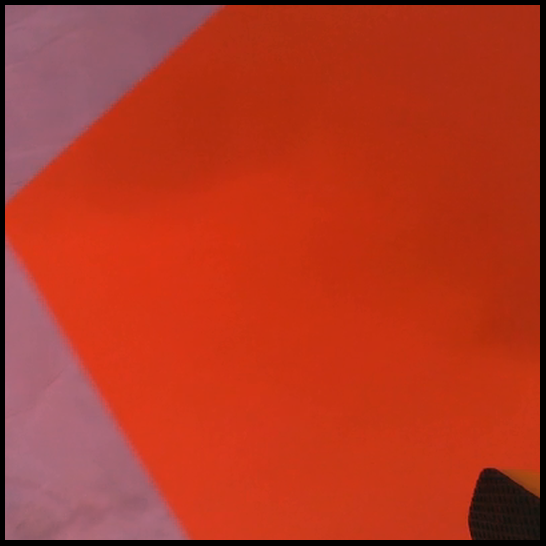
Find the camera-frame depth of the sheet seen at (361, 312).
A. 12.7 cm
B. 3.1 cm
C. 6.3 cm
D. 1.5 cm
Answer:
A.
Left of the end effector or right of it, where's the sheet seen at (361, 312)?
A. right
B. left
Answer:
A.
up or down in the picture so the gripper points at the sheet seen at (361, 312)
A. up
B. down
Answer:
A.
